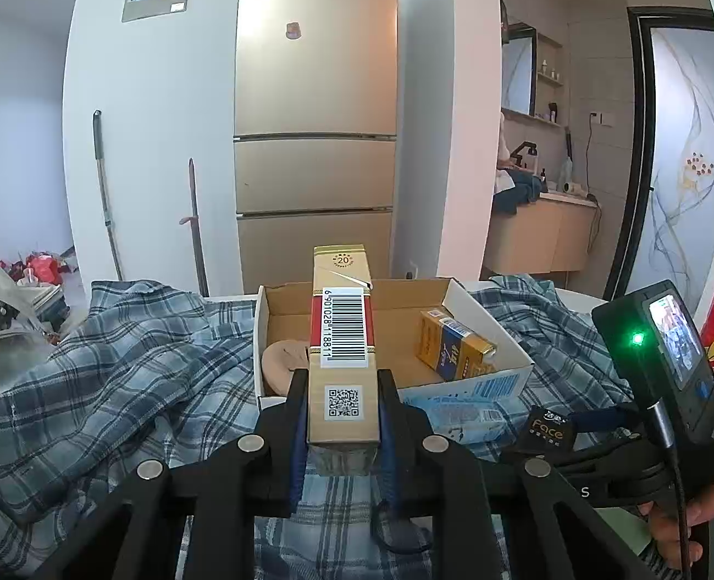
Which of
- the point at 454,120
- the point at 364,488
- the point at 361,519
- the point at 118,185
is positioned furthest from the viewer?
the point at 118,185

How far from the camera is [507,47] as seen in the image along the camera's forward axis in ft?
4.921

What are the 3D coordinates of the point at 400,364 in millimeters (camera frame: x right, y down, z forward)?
(44, 73, 327)

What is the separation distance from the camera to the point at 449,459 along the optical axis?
0.230ft

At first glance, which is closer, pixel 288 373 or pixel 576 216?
pixel 288 373

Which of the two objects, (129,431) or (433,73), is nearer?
(129,431)

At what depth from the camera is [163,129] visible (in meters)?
1.199

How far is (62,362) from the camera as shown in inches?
8.02

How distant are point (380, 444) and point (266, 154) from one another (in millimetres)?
1002

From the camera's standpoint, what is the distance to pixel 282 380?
242 mm

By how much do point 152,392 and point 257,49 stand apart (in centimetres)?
99.2

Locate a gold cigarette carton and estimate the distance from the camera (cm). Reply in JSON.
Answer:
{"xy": [343, 338], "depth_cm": 11.5}

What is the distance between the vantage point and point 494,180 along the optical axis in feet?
4.180

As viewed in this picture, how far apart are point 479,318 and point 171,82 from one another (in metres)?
1.540

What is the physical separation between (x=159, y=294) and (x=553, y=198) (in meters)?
1.605

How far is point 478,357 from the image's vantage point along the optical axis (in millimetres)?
264

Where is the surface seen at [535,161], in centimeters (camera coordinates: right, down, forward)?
(102.5, -72.8, 163.5)

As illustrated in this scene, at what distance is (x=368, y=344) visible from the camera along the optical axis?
114mm
